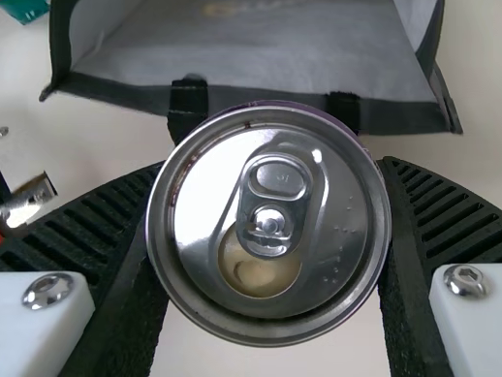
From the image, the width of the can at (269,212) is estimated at 5.3 cm.
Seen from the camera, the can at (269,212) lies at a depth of 8.2 cm.
